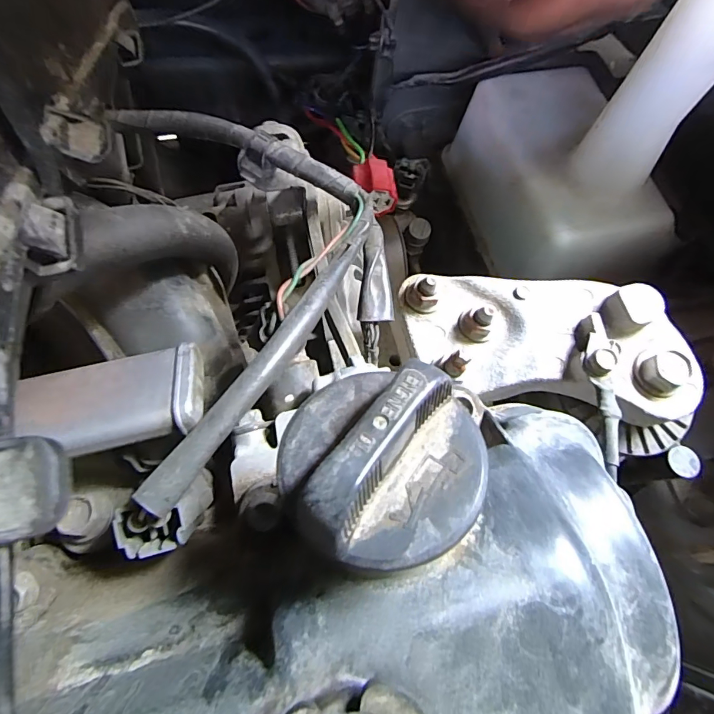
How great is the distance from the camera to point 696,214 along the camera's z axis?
33.8 cm

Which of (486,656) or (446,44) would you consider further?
(446,44)

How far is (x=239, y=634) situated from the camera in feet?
0.378

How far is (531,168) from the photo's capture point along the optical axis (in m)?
0.301

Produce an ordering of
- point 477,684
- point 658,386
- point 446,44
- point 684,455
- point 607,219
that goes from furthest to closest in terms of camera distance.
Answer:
point 446,44 > point 607,219 > point 684,455 > point 658,386 > point 477,684

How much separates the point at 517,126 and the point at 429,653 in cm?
33.0

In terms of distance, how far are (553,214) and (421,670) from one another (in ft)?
0.902

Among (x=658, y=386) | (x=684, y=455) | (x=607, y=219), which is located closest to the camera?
(x=658, y=386)

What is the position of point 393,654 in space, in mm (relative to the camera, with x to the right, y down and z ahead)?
(8, 66, 98)

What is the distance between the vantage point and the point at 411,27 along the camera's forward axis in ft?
1.138

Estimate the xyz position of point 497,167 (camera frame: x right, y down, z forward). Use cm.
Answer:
(10.3, -13.8, 32.2)

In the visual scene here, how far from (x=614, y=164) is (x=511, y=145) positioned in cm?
6.9

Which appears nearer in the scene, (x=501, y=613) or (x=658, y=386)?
(x=501, y=613)

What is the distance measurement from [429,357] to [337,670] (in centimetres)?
14.2

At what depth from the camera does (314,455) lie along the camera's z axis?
0.101m

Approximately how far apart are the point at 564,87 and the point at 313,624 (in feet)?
1.253

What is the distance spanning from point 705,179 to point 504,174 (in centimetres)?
15.9

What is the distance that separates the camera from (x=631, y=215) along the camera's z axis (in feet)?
0.968

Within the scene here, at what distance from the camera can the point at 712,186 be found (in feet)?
1.084

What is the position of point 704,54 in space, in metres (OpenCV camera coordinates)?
(0.166, -0.144, 0.210)

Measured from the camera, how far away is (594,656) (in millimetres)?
100

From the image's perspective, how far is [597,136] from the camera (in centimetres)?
27.3

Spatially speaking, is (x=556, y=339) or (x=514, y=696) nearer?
(x=514, y=696)
